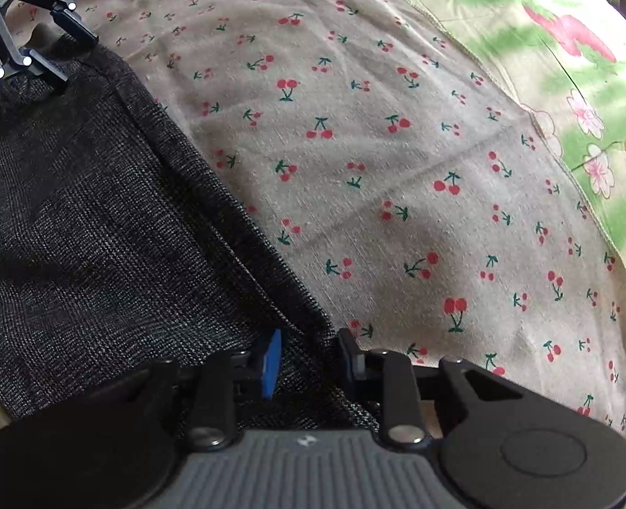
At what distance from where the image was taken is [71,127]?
0.174 metres

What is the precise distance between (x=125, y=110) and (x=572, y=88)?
1.139 feet

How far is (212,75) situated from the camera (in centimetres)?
18.6

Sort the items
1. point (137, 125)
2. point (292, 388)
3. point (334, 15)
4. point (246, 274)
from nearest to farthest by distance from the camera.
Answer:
point (292, 388)
point (246, 274)
point (137, 125)
point (334, 15)

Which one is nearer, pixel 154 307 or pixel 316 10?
pixel 154 307

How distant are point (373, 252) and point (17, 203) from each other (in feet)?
0.706

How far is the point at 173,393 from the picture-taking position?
7.2cm

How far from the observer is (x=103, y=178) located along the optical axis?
0.160 meters

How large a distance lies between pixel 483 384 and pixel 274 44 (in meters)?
0.215

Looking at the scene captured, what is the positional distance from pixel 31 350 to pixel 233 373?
0.134m

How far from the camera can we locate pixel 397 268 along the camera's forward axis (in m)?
0.150

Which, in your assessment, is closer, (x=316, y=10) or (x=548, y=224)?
(x=548, y=224)

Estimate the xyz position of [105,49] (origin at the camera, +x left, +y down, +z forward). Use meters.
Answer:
(0.161, -0.161, 0.192)

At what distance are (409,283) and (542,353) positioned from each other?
83 millimetres

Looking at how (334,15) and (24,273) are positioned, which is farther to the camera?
(334,15)

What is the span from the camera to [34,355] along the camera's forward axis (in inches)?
4.98

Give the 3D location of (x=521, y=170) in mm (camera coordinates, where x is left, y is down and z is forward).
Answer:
(-125, -50, 170)

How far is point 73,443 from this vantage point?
43 mm

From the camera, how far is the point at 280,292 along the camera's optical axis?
0.478 ft

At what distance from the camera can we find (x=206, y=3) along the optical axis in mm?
205

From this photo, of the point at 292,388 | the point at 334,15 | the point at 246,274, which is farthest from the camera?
the point at 334,15

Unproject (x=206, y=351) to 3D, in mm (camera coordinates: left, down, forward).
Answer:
(46, 42, 137)

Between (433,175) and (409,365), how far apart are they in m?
0.108
